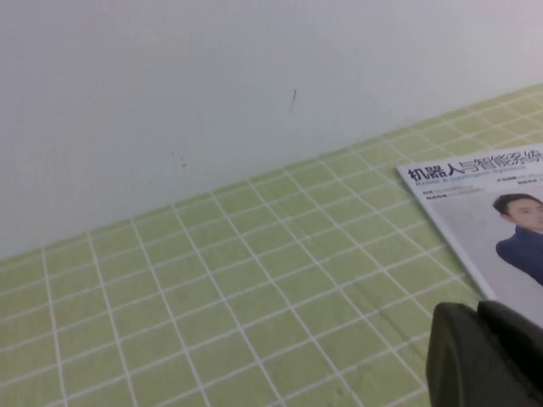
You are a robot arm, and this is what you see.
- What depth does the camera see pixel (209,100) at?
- 55.9 centimetres from the camera.
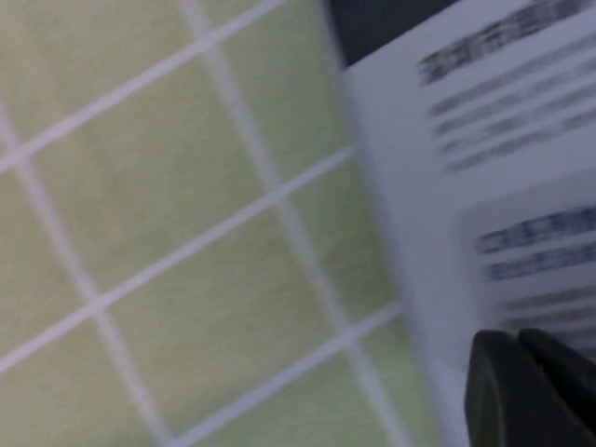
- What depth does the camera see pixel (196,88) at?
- 15.0 centimetres from the camera.
